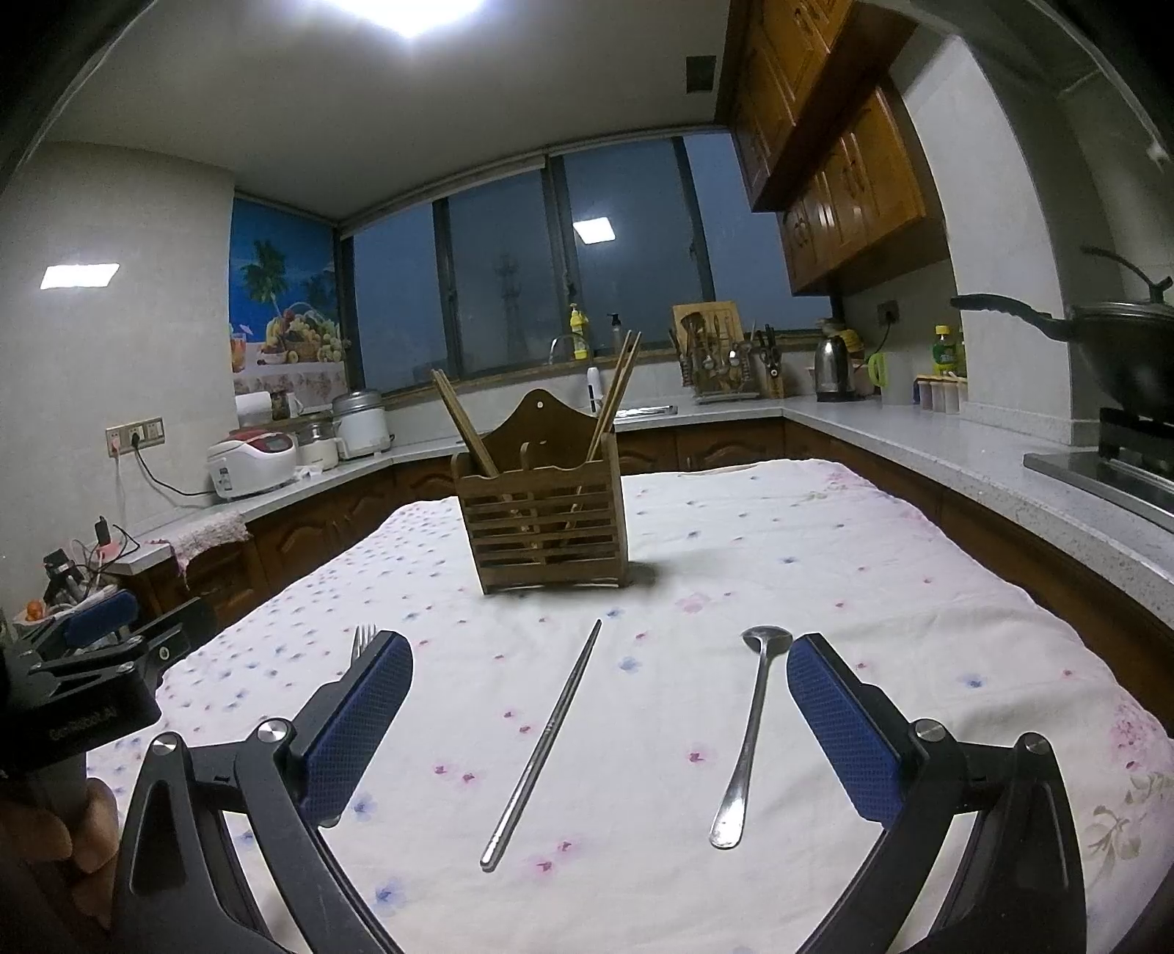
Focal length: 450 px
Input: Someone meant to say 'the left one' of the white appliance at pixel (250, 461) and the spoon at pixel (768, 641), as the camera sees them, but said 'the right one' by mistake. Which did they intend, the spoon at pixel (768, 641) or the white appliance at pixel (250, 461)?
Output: the white appliance
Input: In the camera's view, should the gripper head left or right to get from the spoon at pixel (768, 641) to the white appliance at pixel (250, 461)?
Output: left
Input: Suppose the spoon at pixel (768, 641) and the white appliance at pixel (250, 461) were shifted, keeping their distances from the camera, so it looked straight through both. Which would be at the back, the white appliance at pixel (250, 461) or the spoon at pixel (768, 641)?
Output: the white appliance
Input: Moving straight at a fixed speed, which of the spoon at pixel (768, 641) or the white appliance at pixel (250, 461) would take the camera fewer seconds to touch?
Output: the spoon
